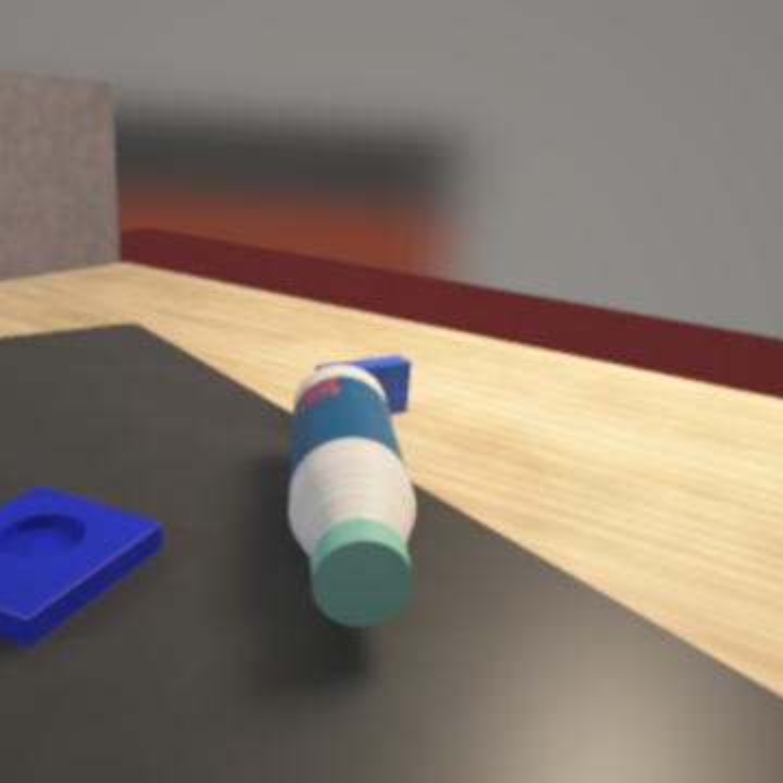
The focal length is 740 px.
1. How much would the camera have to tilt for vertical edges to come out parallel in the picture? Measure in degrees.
20
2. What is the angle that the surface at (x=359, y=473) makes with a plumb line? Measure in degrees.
72
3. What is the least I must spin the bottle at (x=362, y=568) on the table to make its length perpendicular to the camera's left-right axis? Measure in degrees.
8
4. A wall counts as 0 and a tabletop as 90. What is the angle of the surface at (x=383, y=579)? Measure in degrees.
0
